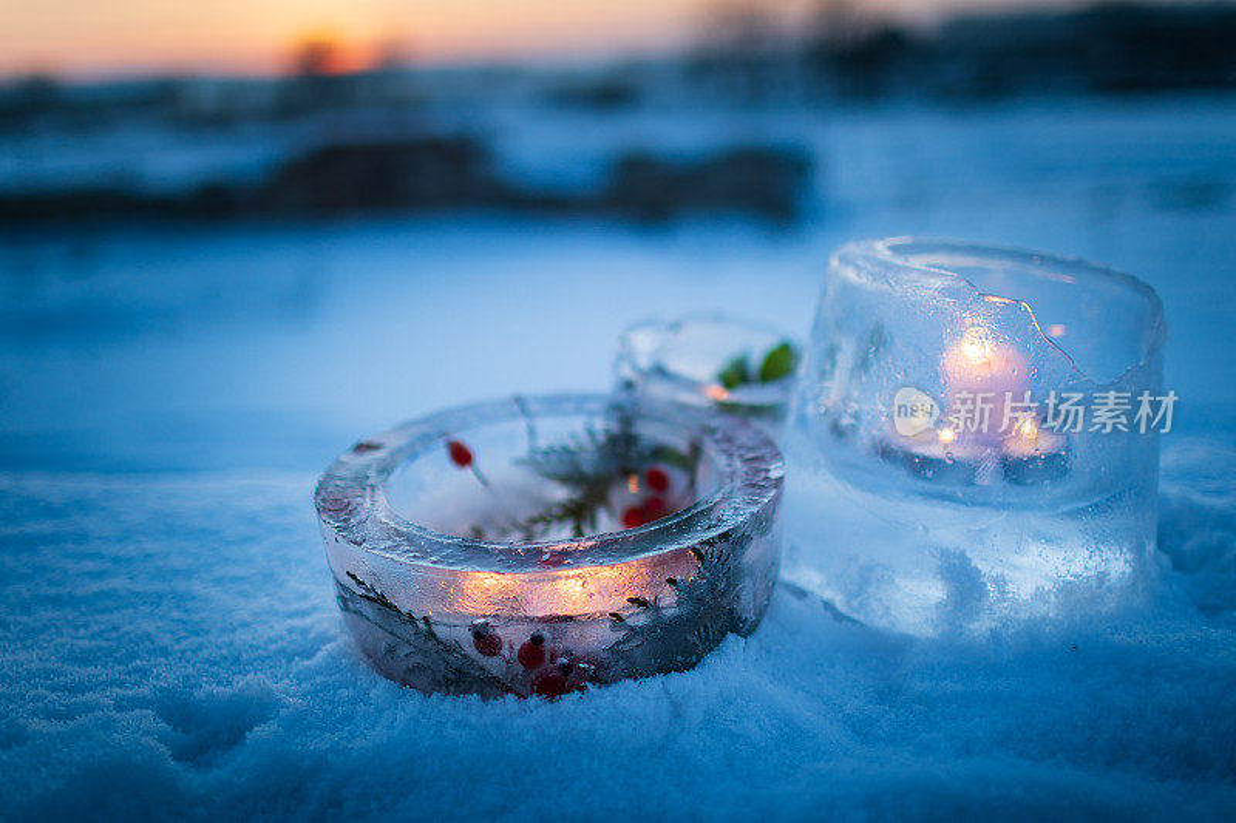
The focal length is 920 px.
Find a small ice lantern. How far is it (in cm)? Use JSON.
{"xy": [552, 544], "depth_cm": 36.8}
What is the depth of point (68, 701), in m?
0.390
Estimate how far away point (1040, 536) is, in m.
0.404
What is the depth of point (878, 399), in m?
0.426
